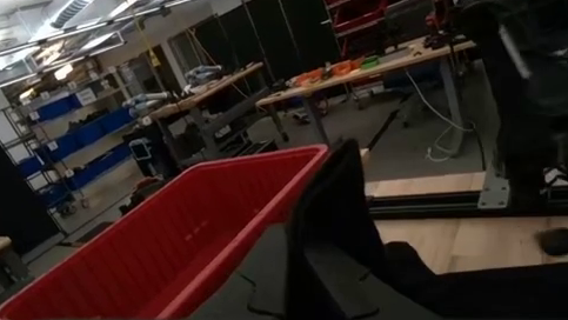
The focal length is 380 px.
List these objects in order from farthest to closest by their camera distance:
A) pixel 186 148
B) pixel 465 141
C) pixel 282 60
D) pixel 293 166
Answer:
pixel 282 60 > pixel 186 148 > pixel 465 141 > pixel 293 166

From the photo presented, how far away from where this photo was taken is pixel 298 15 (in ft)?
14.945

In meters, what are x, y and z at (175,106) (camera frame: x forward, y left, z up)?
(3.700, 1.065, 0.523)

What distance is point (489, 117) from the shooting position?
3195mm

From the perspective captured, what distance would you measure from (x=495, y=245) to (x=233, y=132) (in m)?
3.404

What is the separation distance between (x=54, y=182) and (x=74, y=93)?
130.7cm

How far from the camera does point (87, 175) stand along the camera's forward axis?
518.7cm

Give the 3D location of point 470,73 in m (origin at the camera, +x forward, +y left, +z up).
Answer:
(3.999, -1.879, 0.868)

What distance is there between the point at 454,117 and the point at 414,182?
2.382 metres

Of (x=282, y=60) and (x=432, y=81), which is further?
(x=282, y=60)

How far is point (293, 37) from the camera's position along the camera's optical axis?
4.625 meters

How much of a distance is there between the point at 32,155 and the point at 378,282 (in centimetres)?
580.7

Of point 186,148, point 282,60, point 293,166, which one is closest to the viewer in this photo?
point 293,166

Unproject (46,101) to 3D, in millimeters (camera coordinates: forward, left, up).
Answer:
(5037, 3268, 804)

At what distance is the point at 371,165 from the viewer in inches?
125.16

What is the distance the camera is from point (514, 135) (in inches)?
26.35

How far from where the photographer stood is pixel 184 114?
3.865 m

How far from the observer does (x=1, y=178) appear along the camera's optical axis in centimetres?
416.6

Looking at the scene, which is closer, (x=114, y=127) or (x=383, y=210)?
(x=383, y=210)

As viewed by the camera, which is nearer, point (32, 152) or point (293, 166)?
point (293, 166)

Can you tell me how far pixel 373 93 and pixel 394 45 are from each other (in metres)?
1.366

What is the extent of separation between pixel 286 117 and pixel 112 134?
2568 mm

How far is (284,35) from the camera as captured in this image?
15.365ft
